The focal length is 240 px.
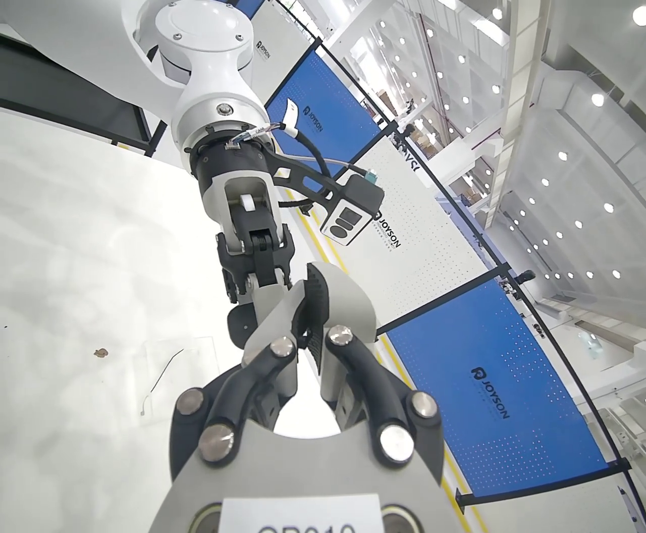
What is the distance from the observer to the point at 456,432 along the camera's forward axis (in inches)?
57.32

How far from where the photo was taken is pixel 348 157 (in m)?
1.43

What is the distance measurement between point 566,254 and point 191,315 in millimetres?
5783

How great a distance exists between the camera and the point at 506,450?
1331 mm

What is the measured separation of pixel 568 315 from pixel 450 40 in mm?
4536

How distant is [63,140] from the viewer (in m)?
0.38

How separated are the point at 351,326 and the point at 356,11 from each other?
11.353 ft

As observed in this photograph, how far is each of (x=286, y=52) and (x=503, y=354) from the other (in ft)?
7.00

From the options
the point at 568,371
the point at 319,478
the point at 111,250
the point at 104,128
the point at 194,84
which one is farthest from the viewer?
the point at 568,371

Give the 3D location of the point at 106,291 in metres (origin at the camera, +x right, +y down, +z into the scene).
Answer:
(-0.291, 0.056, 0.326)

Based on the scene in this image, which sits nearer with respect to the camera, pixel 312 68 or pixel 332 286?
pixel 332 286

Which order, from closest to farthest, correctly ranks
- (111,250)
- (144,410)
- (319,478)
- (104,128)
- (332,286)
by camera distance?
(319,478) < (332,286) < (144,410) < (111,250) < (104,128)

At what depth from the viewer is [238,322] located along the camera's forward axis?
17.5cm

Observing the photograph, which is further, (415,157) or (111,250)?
(415,157)

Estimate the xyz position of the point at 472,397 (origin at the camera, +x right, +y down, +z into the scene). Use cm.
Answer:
(89.6, 85.1, 135.8)

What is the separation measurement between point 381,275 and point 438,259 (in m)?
0.33

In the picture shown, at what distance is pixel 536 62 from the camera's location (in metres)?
2.14

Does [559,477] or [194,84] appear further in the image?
[559,477]

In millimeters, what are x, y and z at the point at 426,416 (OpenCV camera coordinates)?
(29, 44, 63)

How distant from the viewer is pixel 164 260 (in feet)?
1.38

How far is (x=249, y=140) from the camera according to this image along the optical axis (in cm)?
20.1

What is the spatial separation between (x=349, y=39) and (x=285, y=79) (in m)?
1.76

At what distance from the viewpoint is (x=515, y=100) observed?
2528mm
